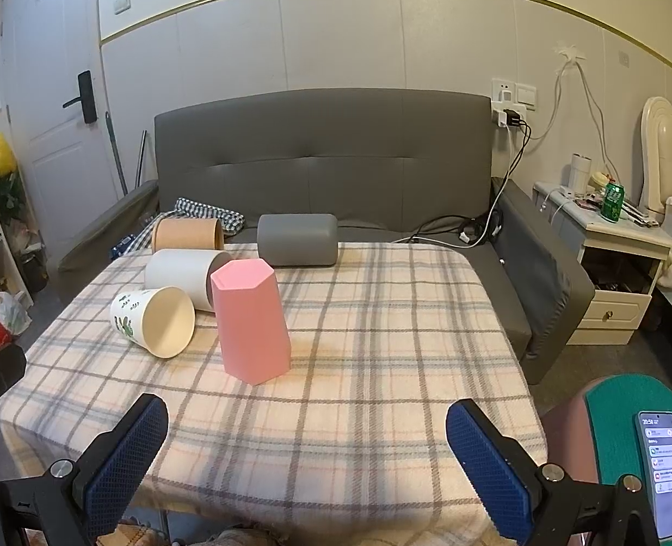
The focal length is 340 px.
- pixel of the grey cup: <298, 246>
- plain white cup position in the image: <186, 276>
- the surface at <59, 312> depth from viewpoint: 1.25 metres.
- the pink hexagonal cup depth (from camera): 0.25 metres.
